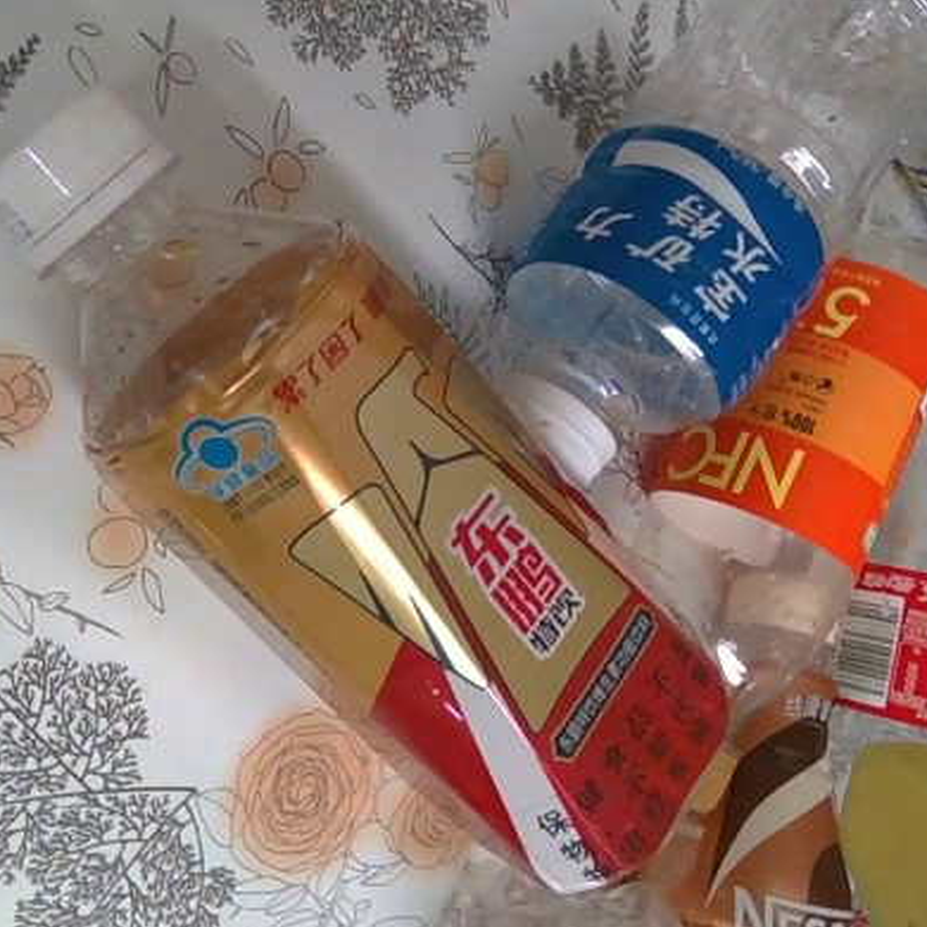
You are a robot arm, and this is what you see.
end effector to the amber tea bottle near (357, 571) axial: 6.2 centimetres
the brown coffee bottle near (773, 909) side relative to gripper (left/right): right
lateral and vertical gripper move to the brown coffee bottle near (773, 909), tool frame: 10.4 centimetres to the right; 13.9 centimetres down
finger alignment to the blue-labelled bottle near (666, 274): 6.3 centimetres to the right; 1.9 centimetres up
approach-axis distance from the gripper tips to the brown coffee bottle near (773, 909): 9.4 centimetres
